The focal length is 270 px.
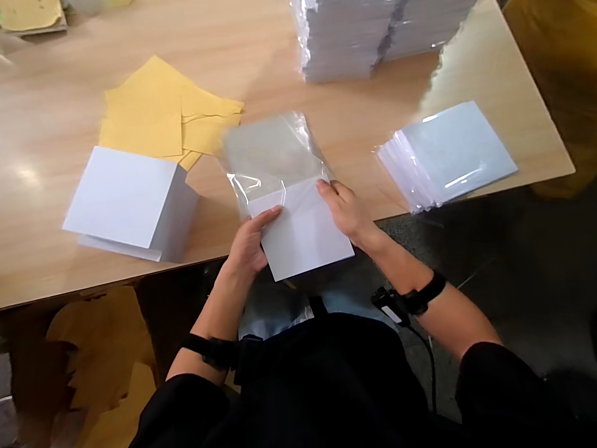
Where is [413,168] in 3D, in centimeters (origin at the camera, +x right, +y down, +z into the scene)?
(21.1, -10.3, 49.4)

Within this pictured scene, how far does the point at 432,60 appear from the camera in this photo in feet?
2.10

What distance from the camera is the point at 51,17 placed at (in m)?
0.65

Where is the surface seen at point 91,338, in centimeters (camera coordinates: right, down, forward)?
(-79.9, 44.4, 104.2)

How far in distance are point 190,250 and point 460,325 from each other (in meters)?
0.51

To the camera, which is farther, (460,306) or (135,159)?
(135,159)

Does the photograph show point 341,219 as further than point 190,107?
No

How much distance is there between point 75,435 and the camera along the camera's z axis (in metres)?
0.97

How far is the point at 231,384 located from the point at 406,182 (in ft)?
1.54

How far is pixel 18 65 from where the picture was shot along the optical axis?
0.66 m

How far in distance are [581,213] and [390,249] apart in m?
1.48

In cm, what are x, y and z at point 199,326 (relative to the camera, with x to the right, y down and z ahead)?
(-15.5, 16.2, 42.4)

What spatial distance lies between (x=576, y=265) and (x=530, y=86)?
1.15 metres

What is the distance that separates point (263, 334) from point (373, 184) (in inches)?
16.68

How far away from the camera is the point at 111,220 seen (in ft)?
1.47

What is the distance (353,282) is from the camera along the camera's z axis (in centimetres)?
69.2

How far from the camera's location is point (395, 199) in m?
0.58

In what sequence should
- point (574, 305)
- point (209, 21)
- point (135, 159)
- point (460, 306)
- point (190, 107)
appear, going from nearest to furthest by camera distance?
point (460, 306) < point (135, 159) < point (190, 107) < point (209, 21) < point (574, 305)

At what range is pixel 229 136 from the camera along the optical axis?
60.7 cm

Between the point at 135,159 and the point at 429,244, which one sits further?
the point at 429,244

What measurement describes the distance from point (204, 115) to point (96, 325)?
3.179 ft

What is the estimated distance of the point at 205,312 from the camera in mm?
433

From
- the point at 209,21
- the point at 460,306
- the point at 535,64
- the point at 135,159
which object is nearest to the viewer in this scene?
the point at 460,306
